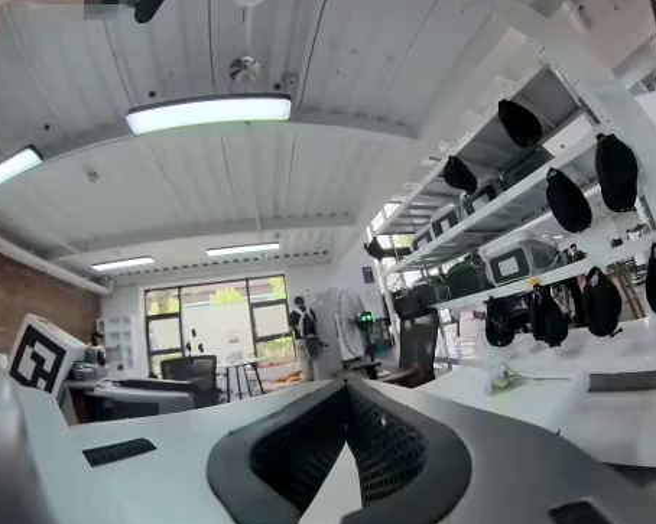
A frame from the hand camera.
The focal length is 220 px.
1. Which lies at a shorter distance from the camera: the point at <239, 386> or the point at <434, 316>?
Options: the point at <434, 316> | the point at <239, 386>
the point at <434, 316>
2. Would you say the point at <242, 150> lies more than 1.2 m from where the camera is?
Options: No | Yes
Yes
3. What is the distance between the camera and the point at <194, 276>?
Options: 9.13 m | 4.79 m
4.79 m
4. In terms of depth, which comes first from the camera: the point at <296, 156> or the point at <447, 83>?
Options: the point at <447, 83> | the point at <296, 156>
the point at <447, 83>
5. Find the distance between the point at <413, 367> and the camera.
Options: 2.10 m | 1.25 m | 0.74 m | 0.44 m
1.25 m
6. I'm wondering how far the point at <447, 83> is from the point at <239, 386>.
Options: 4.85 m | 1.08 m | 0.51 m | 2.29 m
4.85 m
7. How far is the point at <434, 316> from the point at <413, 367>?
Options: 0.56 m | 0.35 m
0.35 m
